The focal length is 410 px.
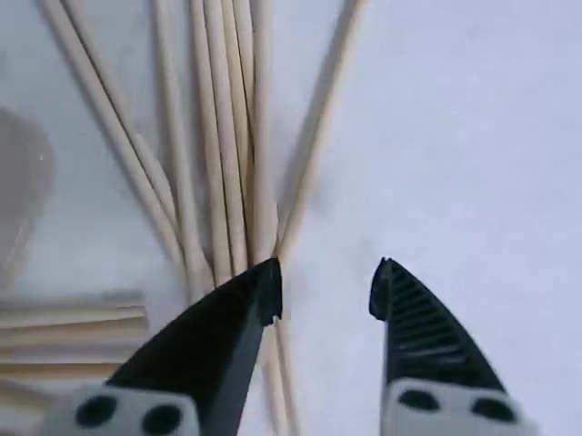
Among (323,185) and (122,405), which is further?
(323,185)

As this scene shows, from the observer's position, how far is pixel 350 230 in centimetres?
16.5

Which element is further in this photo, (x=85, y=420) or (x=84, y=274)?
(x=84, y=274)

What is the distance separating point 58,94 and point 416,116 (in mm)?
136

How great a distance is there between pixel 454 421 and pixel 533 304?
126mm

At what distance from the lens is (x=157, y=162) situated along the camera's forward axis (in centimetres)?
15.5

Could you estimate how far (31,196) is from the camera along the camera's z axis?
0.492ft

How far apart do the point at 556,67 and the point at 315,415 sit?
175 mm

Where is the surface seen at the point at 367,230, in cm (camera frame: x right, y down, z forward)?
(2.7, 0.5, 16.6)

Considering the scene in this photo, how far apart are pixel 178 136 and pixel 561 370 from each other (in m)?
0.190

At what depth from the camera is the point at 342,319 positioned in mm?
168

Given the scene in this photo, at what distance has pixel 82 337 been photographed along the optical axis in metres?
0.154

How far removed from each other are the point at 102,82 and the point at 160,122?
0.025m

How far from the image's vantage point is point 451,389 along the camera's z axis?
0.263ft

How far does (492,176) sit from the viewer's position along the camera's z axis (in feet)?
0.560

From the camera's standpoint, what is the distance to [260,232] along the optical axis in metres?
0.160

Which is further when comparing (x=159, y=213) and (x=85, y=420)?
(x=159, y=213)

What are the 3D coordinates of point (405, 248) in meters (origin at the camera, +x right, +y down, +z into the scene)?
(0.043, 0.012, 0.169)

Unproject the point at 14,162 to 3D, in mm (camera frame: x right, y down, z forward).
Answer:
(-104, -20, 149)

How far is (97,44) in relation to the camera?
15.0 centimetres

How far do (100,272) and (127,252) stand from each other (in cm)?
1.3
